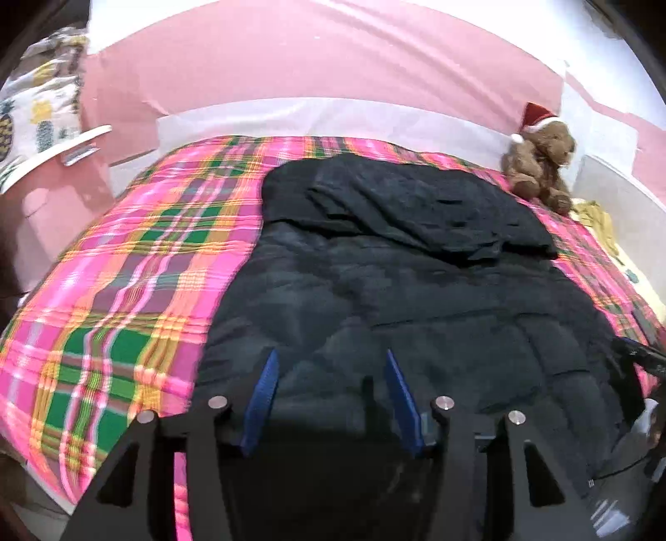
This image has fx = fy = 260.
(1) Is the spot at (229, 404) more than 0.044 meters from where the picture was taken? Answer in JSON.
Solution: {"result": true}
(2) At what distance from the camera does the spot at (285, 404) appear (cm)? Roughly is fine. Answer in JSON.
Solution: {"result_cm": 12}
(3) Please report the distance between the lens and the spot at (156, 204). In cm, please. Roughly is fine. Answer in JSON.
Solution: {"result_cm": 37}
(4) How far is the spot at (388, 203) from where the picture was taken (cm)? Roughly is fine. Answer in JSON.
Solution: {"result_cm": 28}
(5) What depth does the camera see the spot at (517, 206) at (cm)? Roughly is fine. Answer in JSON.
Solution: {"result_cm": 34}
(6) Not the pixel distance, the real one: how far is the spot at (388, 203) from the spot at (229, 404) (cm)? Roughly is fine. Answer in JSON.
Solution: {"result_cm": 26}
